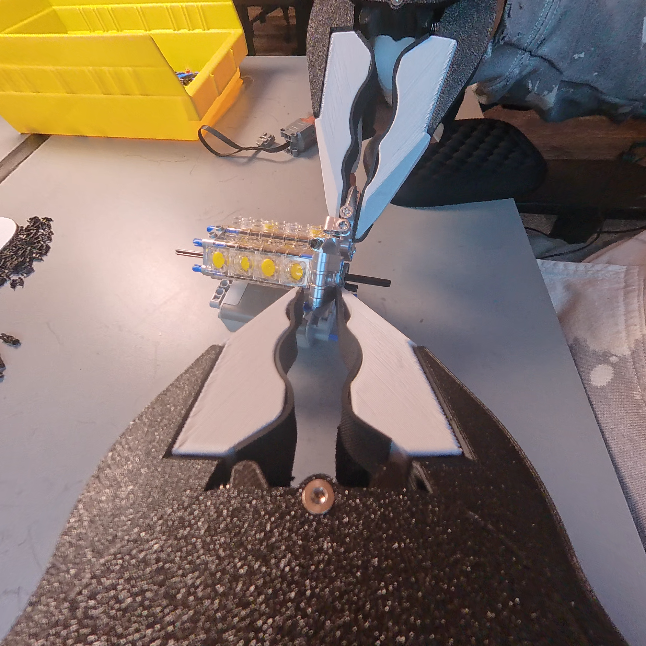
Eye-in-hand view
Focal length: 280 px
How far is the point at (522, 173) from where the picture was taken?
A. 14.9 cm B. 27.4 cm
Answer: B
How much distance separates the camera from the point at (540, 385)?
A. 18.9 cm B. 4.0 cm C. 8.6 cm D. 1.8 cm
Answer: A
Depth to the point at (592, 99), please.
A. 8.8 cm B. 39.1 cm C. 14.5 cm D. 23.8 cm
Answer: D
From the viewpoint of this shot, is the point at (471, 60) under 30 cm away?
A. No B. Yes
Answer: B
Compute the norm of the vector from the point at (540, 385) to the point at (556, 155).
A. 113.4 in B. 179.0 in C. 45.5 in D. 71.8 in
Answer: D
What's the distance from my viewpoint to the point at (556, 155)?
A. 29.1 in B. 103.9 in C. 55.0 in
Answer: C
